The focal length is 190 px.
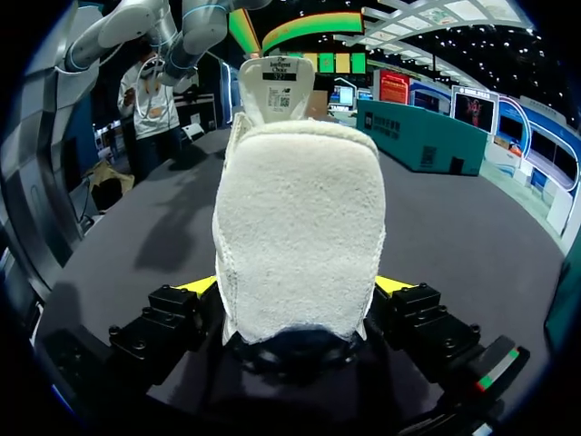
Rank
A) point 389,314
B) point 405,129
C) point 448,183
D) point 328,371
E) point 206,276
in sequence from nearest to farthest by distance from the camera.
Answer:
point 328,371 → point 389,314 → point 206,276 → point 448,183 → point 405,129

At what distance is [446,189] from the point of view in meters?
0.292

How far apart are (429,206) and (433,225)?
5.3 centimetres

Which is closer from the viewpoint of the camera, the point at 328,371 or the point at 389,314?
the point at 328,371

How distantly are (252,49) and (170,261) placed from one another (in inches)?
307.54

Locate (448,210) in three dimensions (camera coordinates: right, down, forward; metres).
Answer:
(0.237, 0.002, 0.229)

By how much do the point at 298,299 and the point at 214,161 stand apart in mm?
429

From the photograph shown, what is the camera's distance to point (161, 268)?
14.8 centimetres

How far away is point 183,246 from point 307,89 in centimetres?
20.1

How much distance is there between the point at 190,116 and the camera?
1.812m

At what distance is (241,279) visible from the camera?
0.054 m

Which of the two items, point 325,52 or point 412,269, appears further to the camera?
point 325,52

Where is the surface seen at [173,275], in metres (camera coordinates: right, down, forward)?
(-0.110, 0.061, 0.144)

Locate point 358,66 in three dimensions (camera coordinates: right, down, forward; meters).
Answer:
(2.266, -5.081, 5.239)

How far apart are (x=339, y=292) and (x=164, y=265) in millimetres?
175

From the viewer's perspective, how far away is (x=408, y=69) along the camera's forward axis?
16.551 ft

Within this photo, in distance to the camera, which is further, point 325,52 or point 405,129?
point 325,52

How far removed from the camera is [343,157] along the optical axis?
5.2 cm

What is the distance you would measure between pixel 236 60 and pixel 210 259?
7356mm

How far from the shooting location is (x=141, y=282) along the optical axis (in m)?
0.129

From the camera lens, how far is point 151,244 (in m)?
0.175

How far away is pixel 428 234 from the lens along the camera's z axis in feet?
0.613

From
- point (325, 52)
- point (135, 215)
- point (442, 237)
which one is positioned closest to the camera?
point (442, 237)
